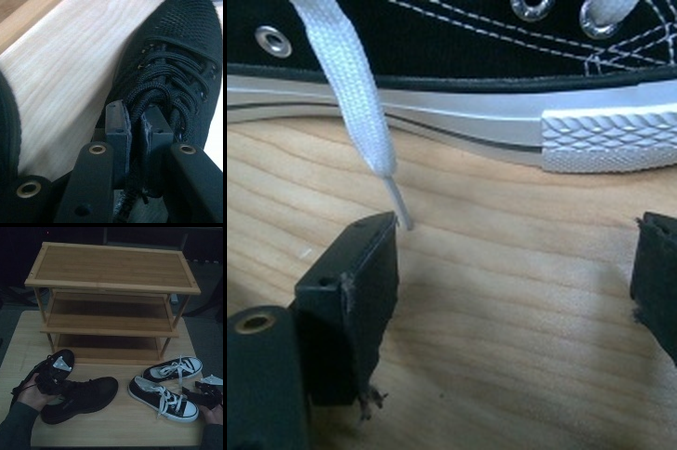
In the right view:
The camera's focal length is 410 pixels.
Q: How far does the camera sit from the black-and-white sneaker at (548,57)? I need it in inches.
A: It's about 3.6 inches away.
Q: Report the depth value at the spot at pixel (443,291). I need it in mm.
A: 109 millimeters.
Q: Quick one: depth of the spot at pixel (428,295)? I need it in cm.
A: The spot at pixel (428,295) sits about 10.9 centimeters away.
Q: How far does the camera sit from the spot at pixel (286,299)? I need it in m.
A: Its depth is about 0.114 meters.
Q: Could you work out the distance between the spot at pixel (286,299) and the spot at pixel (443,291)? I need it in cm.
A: Roughly 4.3 centimeters in a straight line.
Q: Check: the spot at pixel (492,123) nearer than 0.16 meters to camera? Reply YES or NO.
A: YES.
